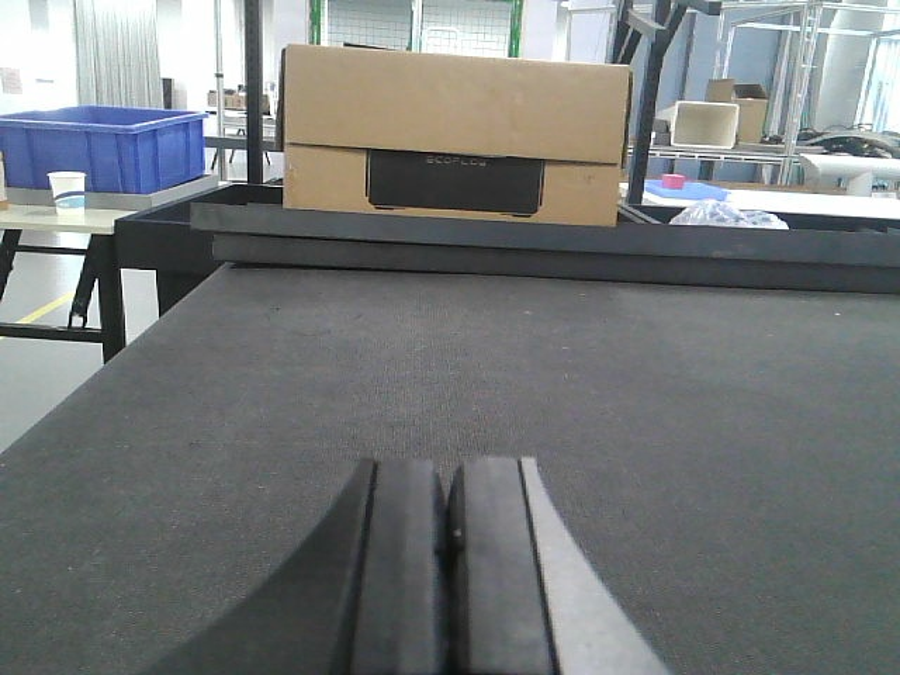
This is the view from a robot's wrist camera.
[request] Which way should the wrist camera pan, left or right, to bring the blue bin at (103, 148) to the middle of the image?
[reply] left
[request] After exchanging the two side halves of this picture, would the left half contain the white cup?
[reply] no
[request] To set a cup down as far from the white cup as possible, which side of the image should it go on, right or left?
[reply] right
